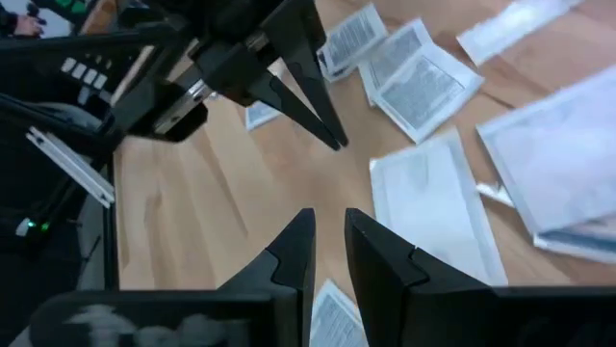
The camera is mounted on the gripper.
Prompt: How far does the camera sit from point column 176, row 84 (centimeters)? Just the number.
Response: 19.2

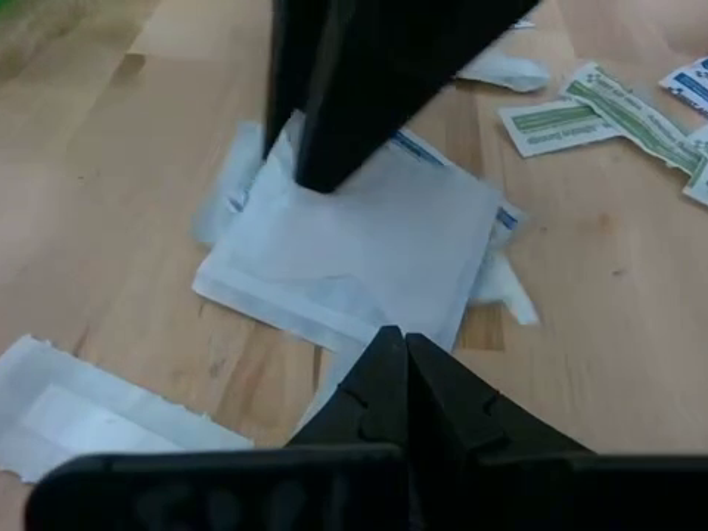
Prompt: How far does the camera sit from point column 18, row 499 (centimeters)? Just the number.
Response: 9.3

